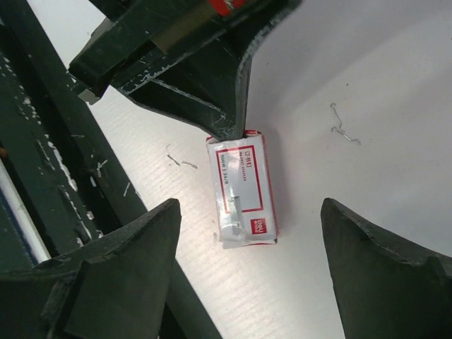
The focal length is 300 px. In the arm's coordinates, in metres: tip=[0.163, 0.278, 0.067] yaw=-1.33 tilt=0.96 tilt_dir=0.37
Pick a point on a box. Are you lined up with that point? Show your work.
Box: pixel (248, 226)
Spot straight below the gripper: (264, 199)
Error right in the picture ≈ -0.012 m
Error up in the picture ≈ -0.018 m
Picture right, in the arm's axes = (cos(yaw), sin(yaw)) = (cos(-1.33), sin(-1.33)) = (0.238, -0.971)
Picture up, in the arm's axes = (-sin(yaw), cos(yaw)) = (0.971, 0.238)
Move = error right × picture right + error up × picture up = -0.012 × (0.238, -0.971) + (-0.018) × (0.971, 0.238) = (-0.020, 0.007) m
Goal = tip + move = (0.163, 0.278) + (-0.020, 0.007) = (0.143, 0.285) m
Length of the move = √((-0.020)² + 0.007²) = 0.021 m
Lined up (within 0.02 m)? 0.021 ≥ 0.02, so no
